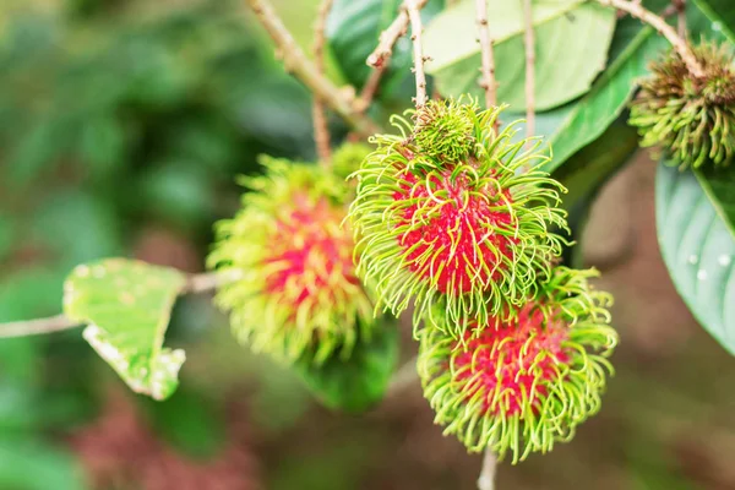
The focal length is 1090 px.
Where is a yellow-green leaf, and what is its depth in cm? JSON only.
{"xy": [129, 320], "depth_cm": 34.8}
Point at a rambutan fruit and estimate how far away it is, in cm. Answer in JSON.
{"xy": [453, 216], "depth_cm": 27.4}
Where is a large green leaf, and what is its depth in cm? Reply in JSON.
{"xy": [697, 249], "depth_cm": 31.2}
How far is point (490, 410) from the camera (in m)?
0.291
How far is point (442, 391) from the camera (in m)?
0.291
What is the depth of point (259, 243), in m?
0.362
